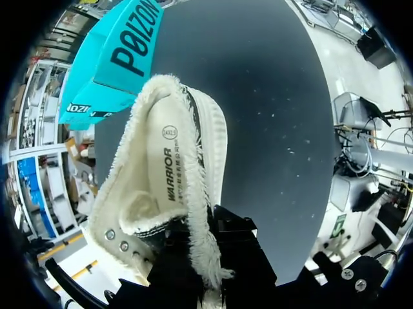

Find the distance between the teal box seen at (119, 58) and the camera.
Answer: About 163 mm
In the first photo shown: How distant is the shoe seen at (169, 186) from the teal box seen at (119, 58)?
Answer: About 264 mm
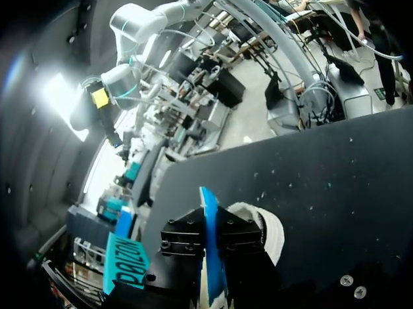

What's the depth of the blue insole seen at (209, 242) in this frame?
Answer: About 82 mm
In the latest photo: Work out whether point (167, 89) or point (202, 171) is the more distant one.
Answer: Point (167, 89)
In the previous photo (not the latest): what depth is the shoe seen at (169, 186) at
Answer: About 101 mm
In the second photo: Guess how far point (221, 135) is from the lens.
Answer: About 1998 mm
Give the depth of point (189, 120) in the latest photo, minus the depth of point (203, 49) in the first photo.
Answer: 2202 mm
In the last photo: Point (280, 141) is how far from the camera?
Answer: About 202 mm
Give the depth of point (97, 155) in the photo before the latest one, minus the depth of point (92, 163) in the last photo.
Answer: -3624 mm
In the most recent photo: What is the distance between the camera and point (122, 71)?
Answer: About 328 mm
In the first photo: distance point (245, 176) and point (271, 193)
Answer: About 59 mm
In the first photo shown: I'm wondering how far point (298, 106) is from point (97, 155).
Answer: About 579 mm
